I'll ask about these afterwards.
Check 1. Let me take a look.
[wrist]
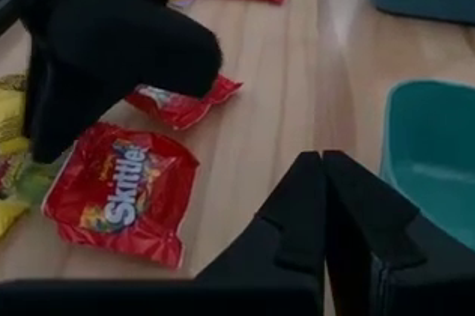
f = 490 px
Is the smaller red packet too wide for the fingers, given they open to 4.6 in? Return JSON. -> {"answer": false}
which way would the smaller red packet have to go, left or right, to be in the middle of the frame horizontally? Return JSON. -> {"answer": "right"}
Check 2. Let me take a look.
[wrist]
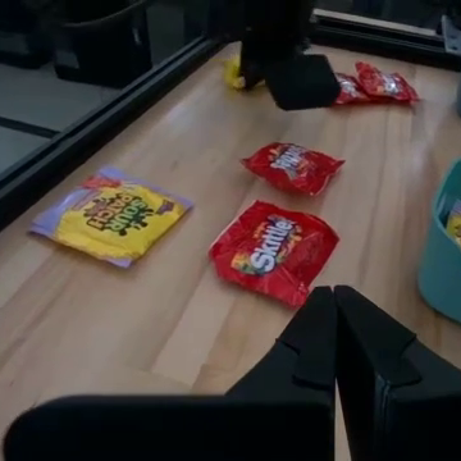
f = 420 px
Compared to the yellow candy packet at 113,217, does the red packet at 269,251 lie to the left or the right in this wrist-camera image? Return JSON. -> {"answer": "right"}
